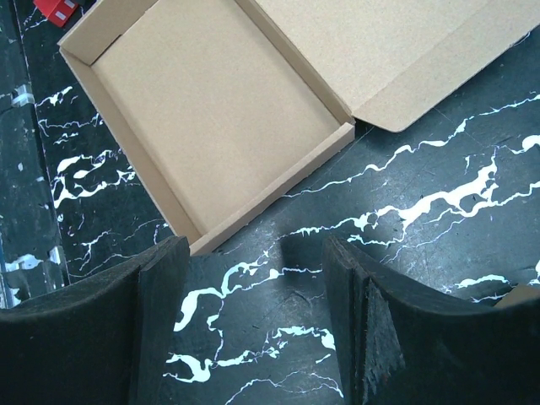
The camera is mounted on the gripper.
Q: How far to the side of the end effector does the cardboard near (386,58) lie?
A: right 76 millimeters
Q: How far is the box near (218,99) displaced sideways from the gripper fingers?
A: left 29 millimeters
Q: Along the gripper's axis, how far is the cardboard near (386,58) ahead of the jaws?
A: roughly 100 millimeters
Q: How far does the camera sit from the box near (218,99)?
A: roughly 251 millimeters
